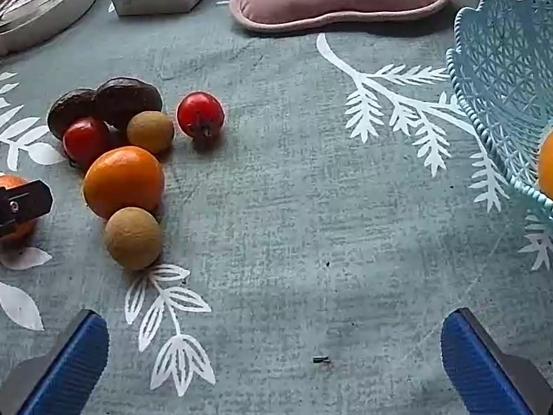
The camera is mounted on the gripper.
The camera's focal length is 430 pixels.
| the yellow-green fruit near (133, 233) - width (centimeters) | 3 |
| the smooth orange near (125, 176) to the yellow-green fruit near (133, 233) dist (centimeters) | 3 |
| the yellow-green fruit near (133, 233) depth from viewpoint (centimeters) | 18 |
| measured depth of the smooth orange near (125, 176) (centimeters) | 19 |
